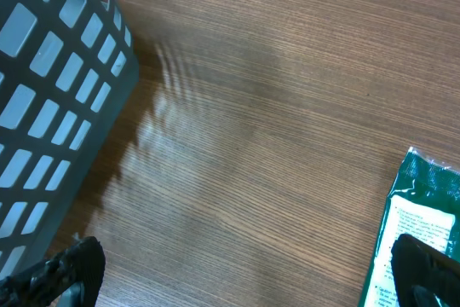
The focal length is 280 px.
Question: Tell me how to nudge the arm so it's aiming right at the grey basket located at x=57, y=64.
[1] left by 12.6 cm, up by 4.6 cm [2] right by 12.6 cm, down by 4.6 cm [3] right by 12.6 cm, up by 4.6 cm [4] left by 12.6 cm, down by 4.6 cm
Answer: 1

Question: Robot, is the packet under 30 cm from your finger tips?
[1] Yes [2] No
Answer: 1

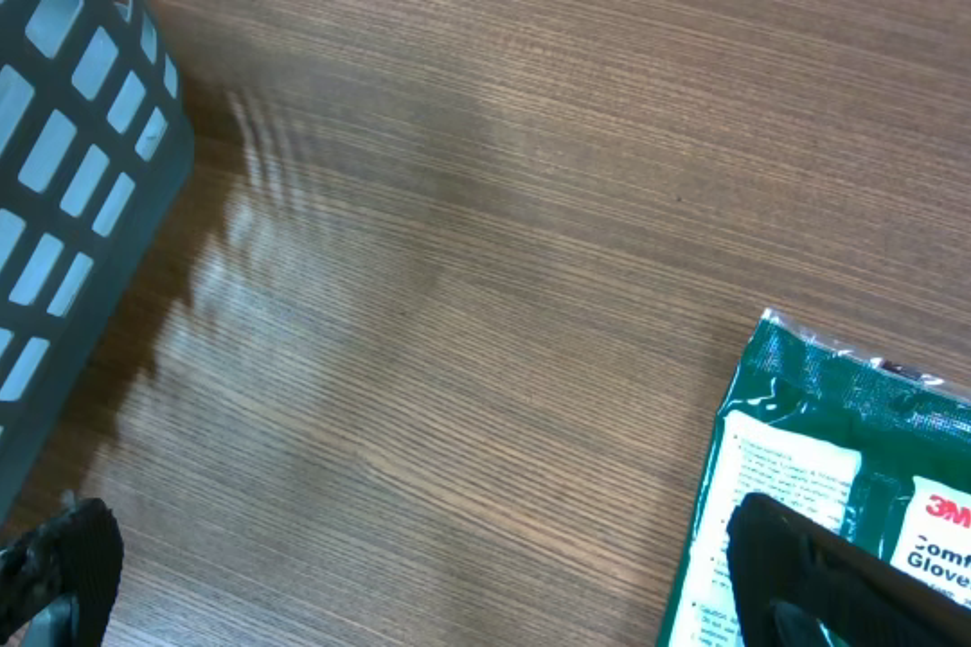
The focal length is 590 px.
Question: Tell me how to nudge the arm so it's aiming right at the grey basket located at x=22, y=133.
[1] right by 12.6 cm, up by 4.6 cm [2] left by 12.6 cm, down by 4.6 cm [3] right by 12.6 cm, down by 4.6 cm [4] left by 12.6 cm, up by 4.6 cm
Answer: 4

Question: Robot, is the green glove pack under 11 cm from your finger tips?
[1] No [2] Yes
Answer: 1

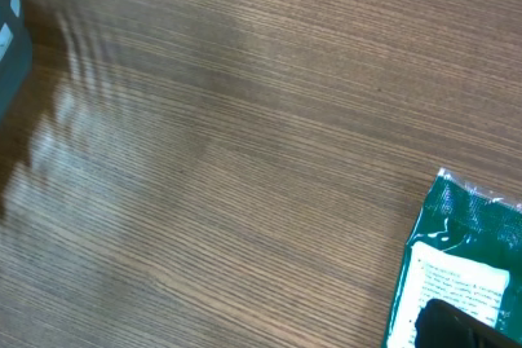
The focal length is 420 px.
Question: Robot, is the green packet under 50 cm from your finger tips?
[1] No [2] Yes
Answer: 2

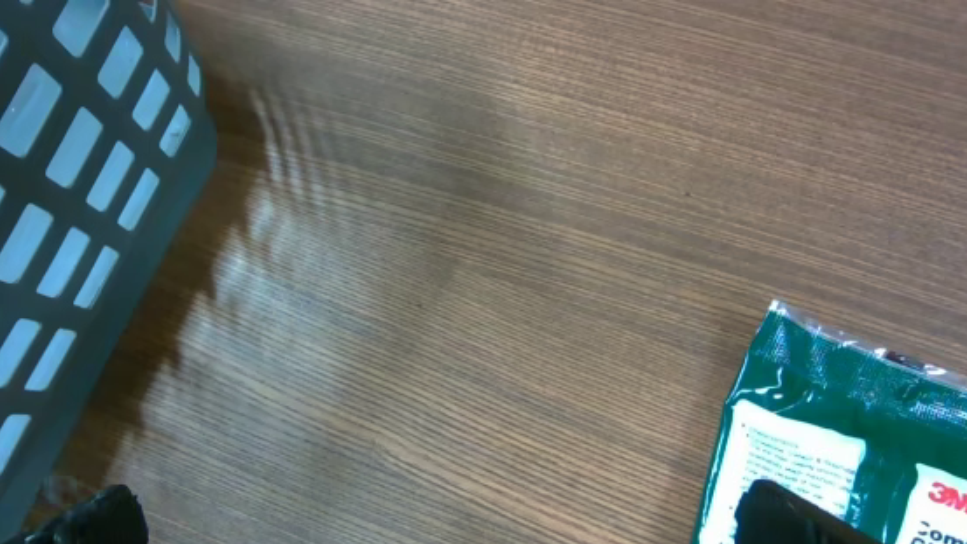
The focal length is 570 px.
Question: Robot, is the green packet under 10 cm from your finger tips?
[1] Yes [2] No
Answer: 2

